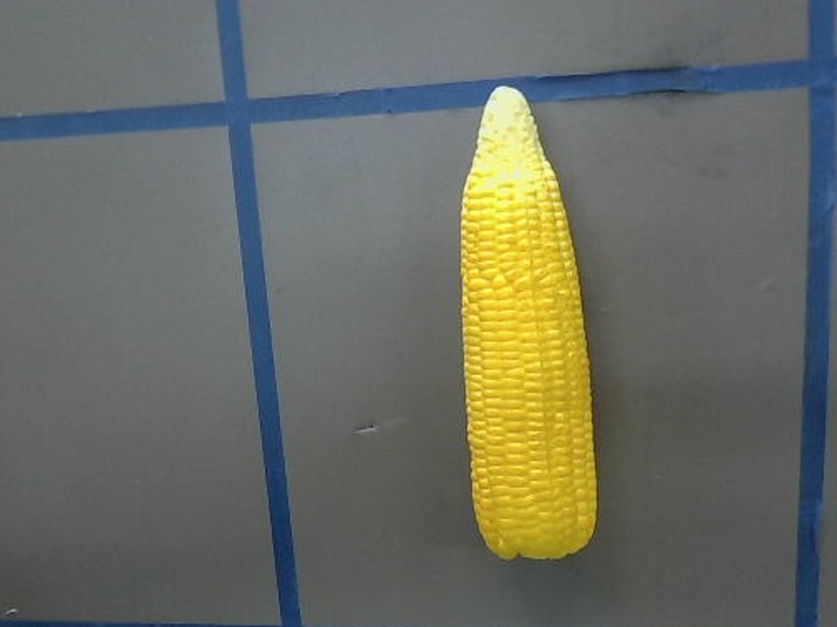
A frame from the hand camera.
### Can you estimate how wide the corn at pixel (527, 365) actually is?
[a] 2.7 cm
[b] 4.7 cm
b

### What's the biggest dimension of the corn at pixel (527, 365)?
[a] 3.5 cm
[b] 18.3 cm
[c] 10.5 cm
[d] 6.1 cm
b

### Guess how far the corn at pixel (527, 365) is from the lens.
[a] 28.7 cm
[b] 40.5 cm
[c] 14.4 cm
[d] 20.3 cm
a

